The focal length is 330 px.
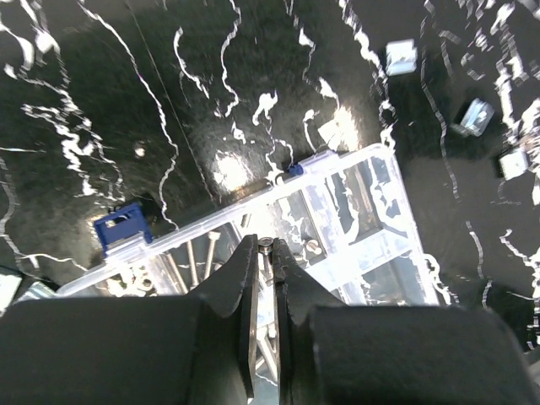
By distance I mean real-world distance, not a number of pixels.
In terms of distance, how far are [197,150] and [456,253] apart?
216 millimetres

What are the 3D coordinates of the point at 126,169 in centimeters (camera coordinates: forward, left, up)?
(19.5, 8.6, 2.2)

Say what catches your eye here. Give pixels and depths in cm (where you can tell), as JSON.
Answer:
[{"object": "clear organizer box", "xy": [342, 162]}, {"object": "slim silvery screw", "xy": [267, 244], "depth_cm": 14.8}, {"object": "blue latch", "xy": [122, 225], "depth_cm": 18.1}]

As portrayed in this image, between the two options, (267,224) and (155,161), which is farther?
(267,224)

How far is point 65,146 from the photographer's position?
0.607 feet

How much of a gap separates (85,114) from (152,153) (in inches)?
1.63

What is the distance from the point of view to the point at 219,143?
0.672ft

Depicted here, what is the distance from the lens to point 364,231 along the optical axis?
239 mm

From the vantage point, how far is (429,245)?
0.254 metres

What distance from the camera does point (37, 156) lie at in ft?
0.599

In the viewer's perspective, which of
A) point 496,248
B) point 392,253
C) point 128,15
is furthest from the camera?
point 496,248

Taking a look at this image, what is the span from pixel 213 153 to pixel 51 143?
0.296 ft

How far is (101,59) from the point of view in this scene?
0.182 metres

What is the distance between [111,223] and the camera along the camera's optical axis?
0.592 ft

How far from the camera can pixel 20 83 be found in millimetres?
175

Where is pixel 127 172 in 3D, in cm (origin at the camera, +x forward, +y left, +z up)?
(19.5, 8.5, 2.0)

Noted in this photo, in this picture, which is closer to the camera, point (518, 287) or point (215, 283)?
point (215, 283)
